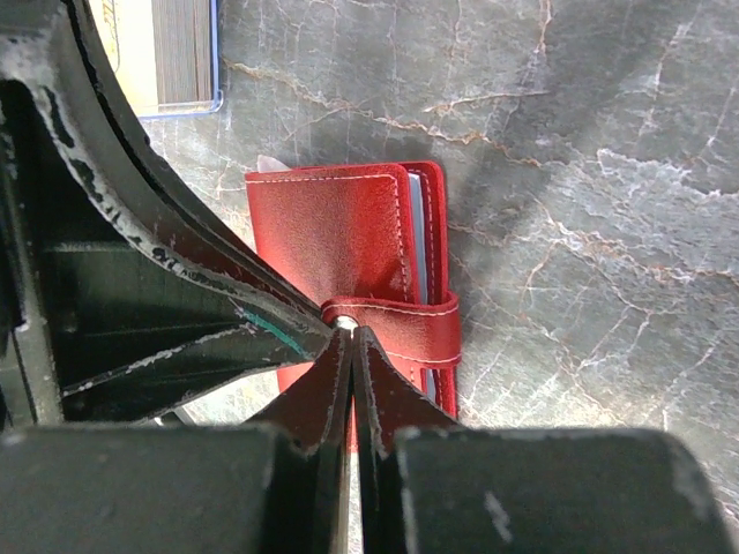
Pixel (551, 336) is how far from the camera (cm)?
~14.6 cm.
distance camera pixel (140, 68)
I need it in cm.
~18.2 cm.
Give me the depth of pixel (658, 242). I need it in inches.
~4.8 in.
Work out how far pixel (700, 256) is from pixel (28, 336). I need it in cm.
~14.5 cm.
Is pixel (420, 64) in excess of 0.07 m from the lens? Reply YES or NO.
YES.
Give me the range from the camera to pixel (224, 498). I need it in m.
~0.031 m.
